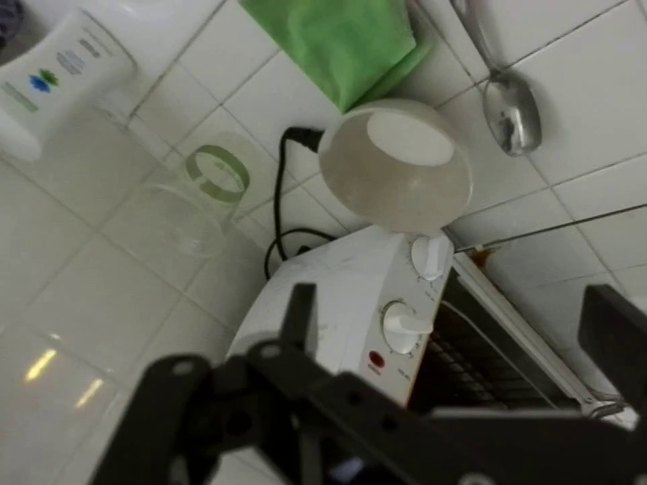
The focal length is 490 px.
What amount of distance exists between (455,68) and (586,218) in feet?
0.583

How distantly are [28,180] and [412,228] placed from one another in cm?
37.7

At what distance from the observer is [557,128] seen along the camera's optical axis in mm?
364

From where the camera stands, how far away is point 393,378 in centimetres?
38.5

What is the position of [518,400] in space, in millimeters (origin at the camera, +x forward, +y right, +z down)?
(617, 250, 202)

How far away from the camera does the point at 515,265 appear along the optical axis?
1.604 feet

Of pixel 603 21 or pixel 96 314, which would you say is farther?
pixel 96 314

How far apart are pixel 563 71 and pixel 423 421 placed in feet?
1.064

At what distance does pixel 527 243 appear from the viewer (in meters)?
0.460

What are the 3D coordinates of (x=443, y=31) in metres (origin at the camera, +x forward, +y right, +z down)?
(0.344, 0.085, -0.149)

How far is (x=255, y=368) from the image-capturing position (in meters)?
0.111

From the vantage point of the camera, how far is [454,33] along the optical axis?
0.343m

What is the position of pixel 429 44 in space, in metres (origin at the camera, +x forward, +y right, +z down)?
(0.349, 0.076, -0.141)

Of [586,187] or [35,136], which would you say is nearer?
[586,187]

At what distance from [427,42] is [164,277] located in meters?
0.379

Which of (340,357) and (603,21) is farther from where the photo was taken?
(340,357)

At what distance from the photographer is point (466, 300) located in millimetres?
504

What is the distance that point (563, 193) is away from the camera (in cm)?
40.2

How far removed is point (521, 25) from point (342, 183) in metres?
0.182

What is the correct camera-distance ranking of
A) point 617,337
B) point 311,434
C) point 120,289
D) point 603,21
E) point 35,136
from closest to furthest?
point 311,434 → point 617,337 → point 603,21 → point 35,136 → point 120,289

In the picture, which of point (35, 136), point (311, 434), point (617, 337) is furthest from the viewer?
point (35, 136)

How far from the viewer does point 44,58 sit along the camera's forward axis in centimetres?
43.7

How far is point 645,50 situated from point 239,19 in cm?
29.9
